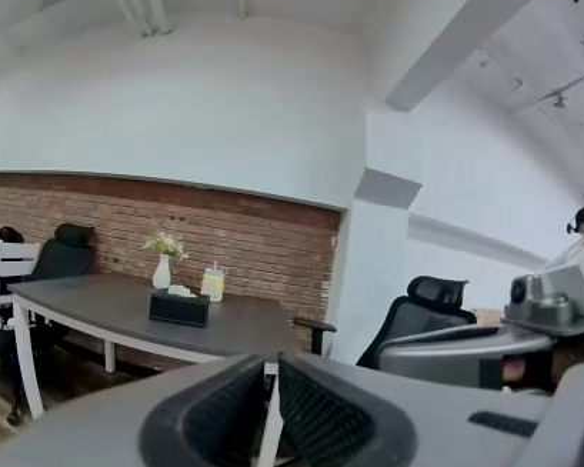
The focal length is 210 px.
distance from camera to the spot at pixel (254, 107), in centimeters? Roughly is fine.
137 centimeters.
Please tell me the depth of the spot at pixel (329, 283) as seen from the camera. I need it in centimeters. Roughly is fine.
147 centimeters.
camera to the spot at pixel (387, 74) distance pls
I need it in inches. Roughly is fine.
49 inches.
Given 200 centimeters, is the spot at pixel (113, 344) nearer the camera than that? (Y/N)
Y.
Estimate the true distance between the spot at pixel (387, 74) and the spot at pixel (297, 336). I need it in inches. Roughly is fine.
73 inches.
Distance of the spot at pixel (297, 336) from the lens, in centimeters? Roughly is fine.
135 centimeters.
